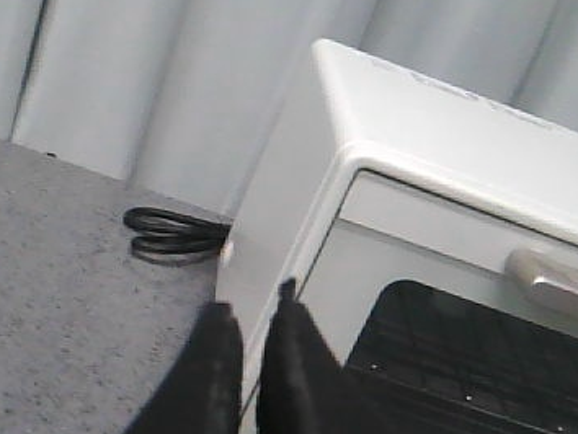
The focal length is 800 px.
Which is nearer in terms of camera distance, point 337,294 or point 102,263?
point 337,294

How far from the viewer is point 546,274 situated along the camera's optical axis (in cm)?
33.5

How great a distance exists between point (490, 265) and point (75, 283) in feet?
0.94

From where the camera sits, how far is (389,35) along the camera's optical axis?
0.67 m

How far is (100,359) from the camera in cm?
47.6

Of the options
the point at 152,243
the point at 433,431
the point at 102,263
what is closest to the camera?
the point at 433,431

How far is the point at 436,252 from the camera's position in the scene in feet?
1.15

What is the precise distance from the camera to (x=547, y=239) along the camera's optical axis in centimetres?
35.4

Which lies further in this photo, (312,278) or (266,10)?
(266,10)

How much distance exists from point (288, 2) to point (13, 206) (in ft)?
0.86

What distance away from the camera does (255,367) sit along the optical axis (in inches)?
4.54

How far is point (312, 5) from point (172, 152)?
177mm

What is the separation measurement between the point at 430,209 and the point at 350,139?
0.04 metres

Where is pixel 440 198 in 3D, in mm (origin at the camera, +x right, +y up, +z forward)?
(64, 8, 347)

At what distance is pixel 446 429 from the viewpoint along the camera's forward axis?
15.55 inches

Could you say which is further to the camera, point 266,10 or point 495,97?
point 495,97

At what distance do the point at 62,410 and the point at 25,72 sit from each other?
1.071 feet

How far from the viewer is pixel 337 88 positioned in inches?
16.07

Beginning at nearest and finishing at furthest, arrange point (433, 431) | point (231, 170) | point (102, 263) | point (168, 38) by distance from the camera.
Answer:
point (433, 431)
point (102, 263)
point (168, 38)
point (231, 170)

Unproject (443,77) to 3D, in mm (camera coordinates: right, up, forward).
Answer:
(125, 113, 651)

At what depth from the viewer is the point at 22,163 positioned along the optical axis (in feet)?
2.08

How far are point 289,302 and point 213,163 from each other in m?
0.58

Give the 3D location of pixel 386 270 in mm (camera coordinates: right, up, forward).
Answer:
(42, -23, 358)
